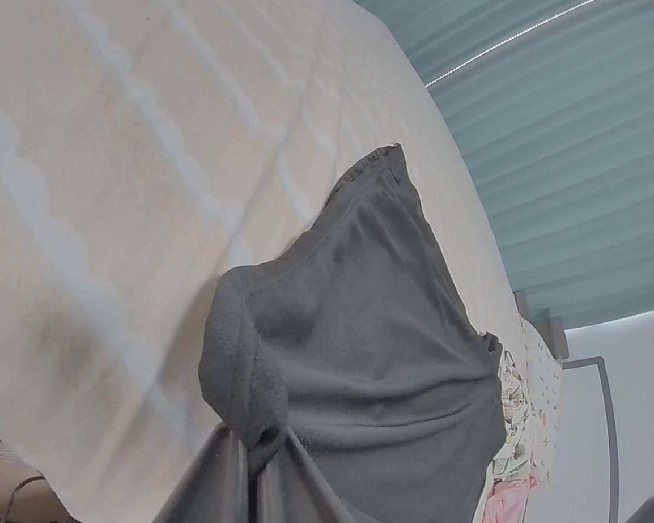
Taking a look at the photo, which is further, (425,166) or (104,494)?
(425,166)

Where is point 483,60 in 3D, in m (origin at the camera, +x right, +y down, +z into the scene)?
(0.824, -0.972, 1.264)

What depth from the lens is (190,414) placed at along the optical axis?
112mm

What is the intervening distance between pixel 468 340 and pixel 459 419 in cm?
12.4

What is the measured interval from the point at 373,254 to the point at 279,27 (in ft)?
0.927

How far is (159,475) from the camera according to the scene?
0.314 feet

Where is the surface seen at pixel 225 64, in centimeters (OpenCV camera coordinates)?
(-6.8, -14.9, 18.8)

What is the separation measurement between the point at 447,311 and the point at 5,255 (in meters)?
0.439

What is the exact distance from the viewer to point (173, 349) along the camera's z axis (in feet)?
0.366

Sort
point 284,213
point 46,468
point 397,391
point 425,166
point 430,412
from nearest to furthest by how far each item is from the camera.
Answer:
point 46,468
point 284,213
point 397,391
point 430,412
point 425,166

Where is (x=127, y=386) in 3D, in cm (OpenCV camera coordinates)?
(-7.7, 5.1, 9.3)

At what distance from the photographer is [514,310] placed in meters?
1.324

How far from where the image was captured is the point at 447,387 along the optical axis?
347 millimetres

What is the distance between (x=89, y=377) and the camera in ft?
0.271

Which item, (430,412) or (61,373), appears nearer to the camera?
(61,373)

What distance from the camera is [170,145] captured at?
0.133 metres

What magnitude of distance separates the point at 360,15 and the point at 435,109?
0.497m

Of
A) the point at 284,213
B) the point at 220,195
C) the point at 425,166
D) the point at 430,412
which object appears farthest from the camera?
the point at 425,166

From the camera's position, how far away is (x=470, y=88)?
136.1 cm

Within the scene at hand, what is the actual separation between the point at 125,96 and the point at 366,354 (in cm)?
22.6

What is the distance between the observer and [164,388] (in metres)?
0.105

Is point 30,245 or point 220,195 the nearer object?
point 30,245

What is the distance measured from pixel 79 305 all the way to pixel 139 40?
0.164 metres
